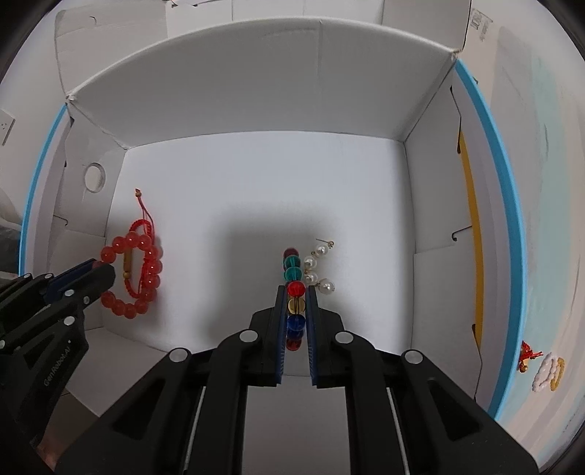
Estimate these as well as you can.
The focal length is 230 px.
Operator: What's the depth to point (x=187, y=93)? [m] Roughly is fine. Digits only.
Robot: 0.14
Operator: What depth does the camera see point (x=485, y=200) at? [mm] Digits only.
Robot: 88
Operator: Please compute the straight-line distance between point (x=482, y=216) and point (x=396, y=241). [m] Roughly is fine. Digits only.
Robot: 0.09
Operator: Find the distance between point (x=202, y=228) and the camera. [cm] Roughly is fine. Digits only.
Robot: 19
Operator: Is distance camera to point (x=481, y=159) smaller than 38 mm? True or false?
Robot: False
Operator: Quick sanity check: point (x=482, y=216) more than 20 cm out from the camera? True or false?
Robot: False
